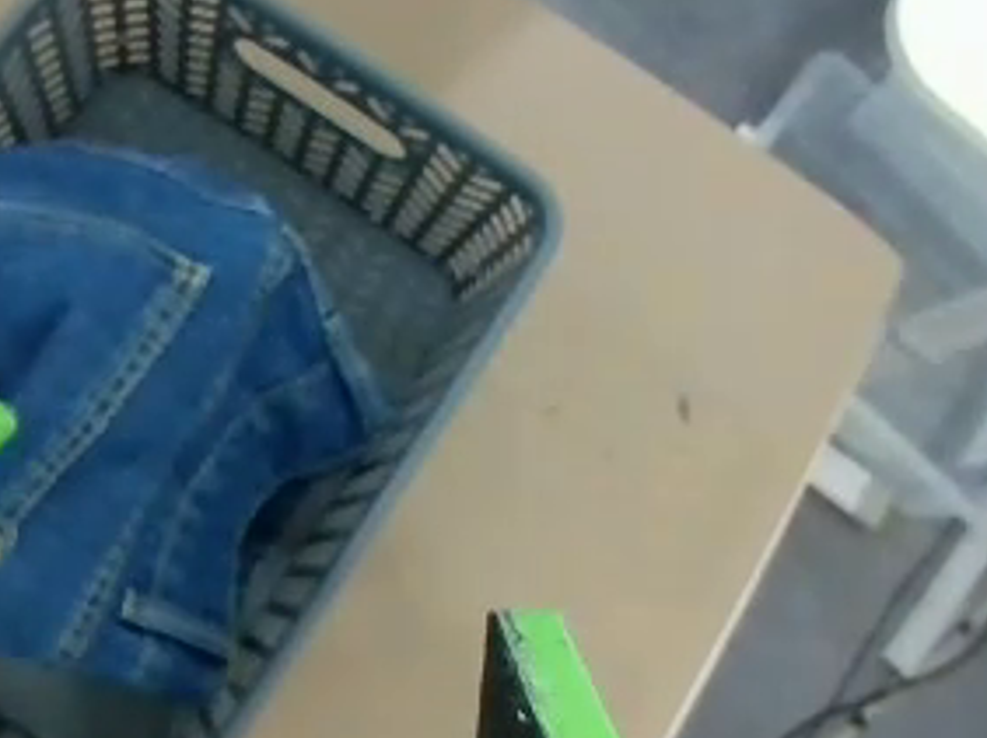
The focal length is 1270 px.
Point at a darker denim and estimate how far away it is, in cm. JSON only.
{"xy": [106, 288], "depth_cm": 42.5}
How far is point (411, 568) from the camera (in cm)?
56.2
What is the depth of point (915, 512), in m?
1.578
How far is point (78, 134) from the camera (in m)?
0.577
